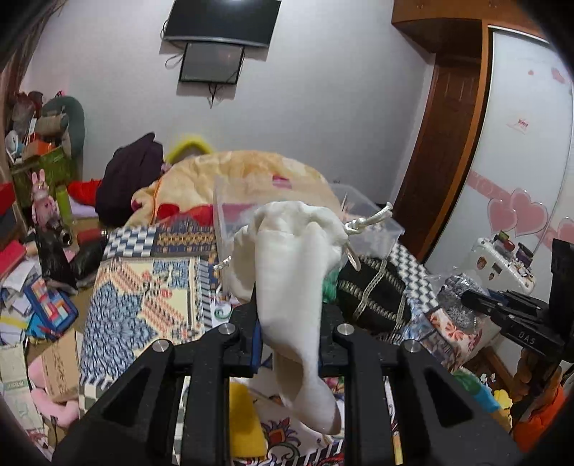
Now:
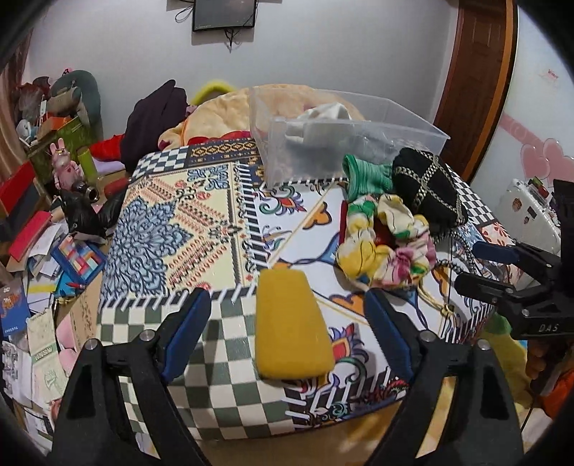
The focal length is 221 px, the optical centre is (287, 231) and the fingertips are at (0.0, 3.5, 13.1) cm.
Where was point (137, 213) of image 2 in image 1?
[109, 300]
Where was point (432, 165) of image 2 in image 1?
[378, 274]
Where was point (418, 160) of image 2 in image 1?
[363, 272]
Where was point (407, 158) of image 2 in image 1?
[352, 271]
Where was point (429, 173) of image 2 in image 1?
[373, 284]
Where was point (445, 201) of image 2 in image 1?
[385, 309]
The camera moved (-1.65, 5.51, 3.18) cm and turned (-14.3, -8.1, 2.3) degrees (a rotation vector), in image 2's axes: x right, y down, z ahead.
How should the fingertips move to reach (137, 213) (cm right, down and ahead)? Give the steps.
Match in image 1: (109, 300)
Lens distortion: too large to triangulate
Depth: about 19.4 cm
Right of the camera: about -15.9 cm
Down from the camera: about -1.9 cm
From the fingertips = (right, down, depth) - fingertips = (-15.9, -1.9, 19.4) - (0.0, 3.5, 13.1) = (-15.9, -5.4, 6.3) cm
Between the fingers? no
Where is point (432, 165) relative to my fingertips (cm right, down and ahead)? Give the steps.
Match in image 1: (378, 274)
Lens distortion: too large to triangulate
Depth: about 18.5 cm
Right of the camera: about 15.0 cm
Down from the camera: about -6.9 cm
From the fingertips = (right, down, depth) - fingertips = (15.0, -6.9, 18.5) - (0.0, 3.5, 13.1) = (15.0, -10.4, 5.4) cm
Between the fingers? no
